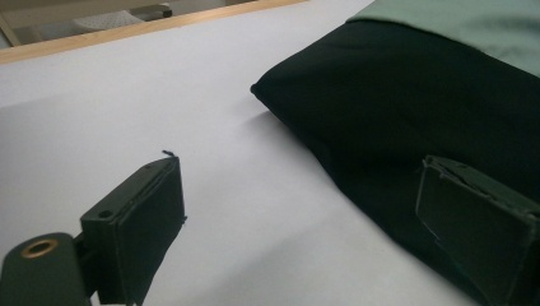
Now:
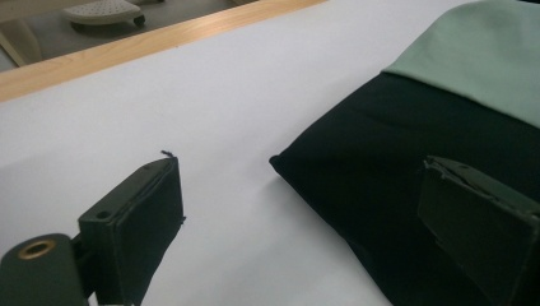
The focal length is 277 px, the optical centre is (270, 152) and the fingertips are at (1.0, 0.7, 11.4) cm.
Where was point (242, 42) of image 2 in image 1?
[236, 25]
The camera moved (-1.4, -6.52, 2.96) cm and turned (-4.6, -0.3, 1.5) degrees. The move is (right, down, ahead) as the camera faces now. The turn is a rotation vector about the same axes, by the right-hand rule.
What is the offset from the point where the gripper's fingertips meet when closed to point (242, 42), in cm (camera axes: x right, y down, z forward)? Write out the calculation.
Match in image 1: (236, 25)
Lens distortion: small
Corrected for the turn = (236, 25) rotated by (4.6, 0.3, -1.5) degrees = (232, -2)
Disparity in y = -2 − 42 = -44 px
Pixels from centre = -2 − 152 = -154 px
Depth = (focal length × move down − pixels from centre × move ahead) / disparity = (277 × (-6.52) − (-154) × 2.96) / (-44) = (-1806.04 − (-455.84)) / (-44) = -1350.2 / (-44) = 30.7 cm
Right of the camera = (x − centre x) × depth / focal length = (242 − 270) × 30.7 / 277 = -3.1 cm
Down from the camera = (y − centre y) × depth / focal length = (42 − 152) × 30.7 / 277 = -12.2 cm
Offset = (right, down, depth) − fingertips = (-3.1, -12.2, 30.7) − (1.0, 0.7, 11.4) = (-4.1, -12.9, 19.3) cm
Between the fingers? no
